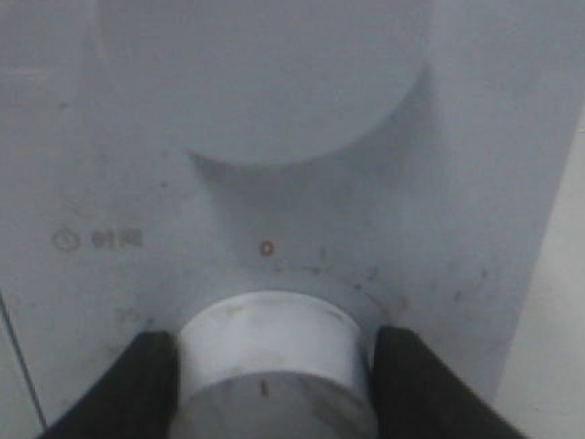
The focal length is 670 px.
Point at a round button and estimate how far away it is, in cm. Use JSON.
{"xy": [261, 34], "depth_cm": 7.2}
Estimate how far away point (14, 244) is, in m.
0.11
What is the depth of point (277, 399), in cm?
10.8
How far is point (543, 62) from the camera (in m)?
0.09
